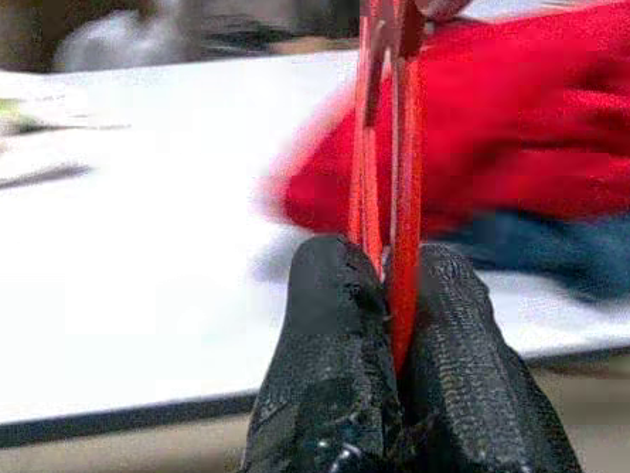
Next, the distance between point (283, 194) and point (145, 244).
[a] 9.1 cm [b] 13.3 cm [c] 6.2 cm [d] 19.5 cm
b
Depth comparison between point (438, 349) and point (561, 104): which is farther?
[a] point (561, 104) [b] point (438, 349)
a
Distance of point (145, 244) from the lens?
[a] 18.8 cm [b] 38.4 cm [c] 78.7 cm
b
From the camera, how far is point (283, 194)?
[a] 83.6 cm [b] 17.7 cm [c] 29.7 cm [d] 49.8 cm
c
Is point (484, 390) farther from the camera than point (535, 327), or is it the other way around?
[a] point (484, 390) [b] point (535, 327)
b
